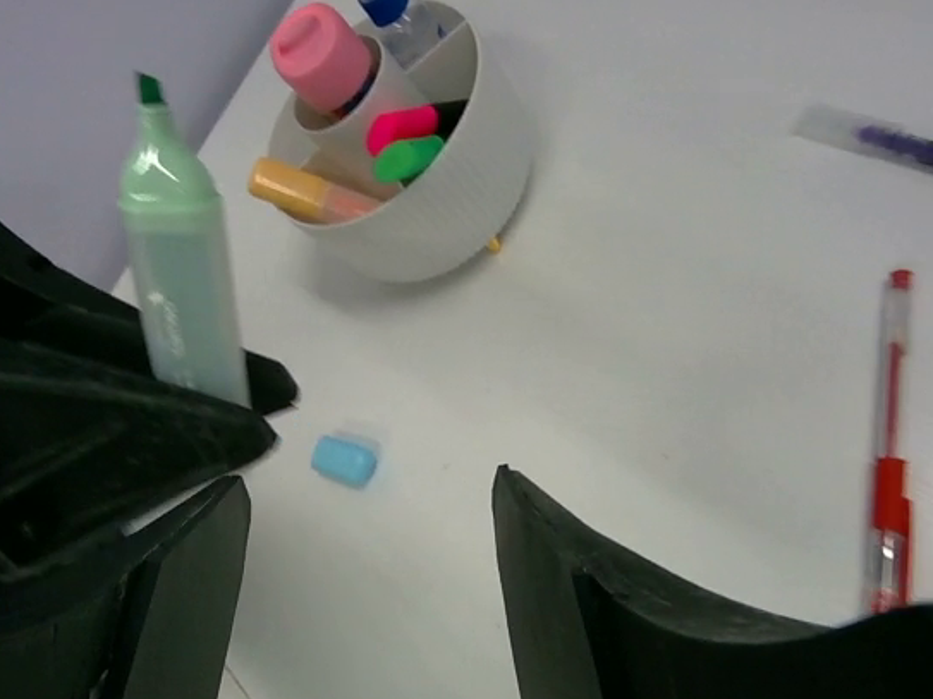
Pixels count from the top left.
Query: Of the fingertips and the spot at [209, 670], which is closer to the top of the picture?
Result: the fingertips
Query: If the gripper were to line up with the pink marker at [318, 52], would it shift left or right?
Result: left
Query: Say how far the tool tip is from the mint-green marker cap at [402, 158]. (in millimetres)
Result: 223 mm
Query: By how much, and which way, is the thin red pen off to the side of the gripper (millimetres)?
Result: 200 mm to the right
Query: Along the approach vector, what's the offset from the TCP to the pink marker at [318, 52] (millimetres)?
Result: 257 mm
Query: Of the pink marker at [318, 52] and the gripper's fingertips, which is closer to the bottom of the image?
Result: the gripper's fingertips
